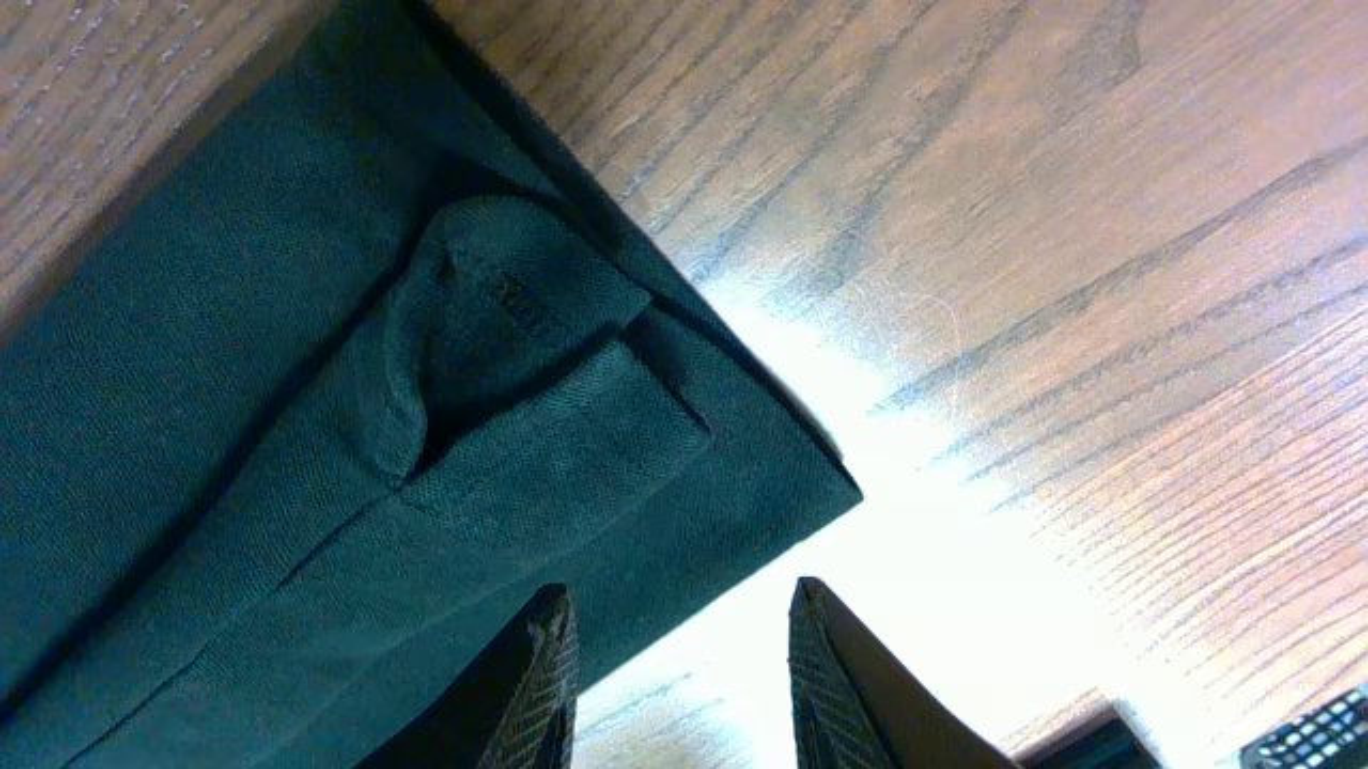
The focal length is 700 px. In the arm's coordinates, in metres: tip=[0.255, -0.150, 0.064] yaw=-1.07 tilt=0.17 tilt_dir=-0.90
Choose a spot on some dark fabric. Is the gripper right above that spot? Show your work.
Dark fabric: pixel (387, 404)
Where the gripper would land: (625, 405)
Error right in the picture ~ -0.054 m
Error up in the picture ~ 0.003 m
Picture right, in the arm's axes = (cos(yaw), sin(yaw)) = (cos(-1.07), sin(-1.07)) = (0.480, -0.877)
Picture up, in the arm's axes = (-sin(yaw), cos(yaw)) = (0.877, 0.480)
Move = error right * picture right + error up * picture up = -0.054 * (0.480, -0.877) + 0.003 * (0.877, 0.480) = (-0.023, 0.049) m
New position = tip + move = (0.255, -0.150) + (-0.023, 0.049) = (0.232, -0.101) m
Length of the move = sqrt((-0.023)**2 + 0.049**2) = 0.054 m
Lined up (within 0.02 m)? 0.054 >= 0.02, so no
